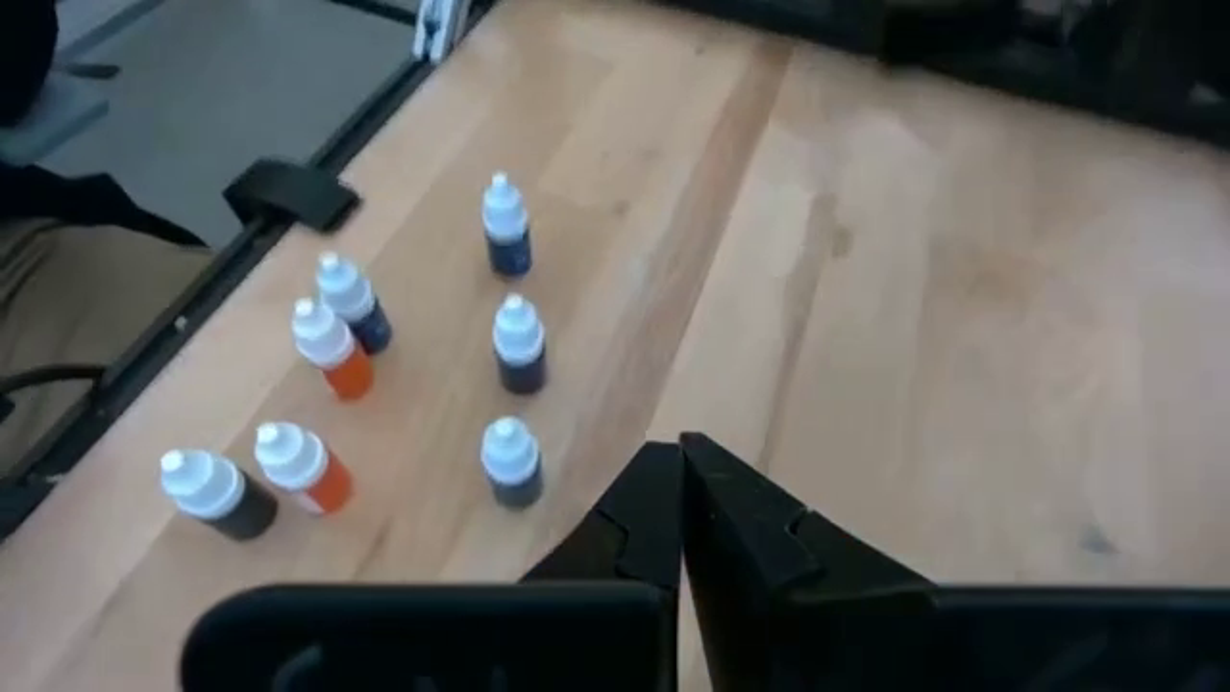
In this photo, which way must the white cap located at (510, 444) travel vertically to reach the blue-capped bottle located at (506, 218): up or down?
up

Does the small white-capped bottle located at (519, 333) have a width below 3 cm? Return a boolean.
True

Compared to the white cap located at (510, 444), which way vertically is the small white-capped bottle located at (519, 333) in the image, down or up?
up

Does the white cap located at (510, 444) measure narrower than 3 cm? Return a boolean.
True

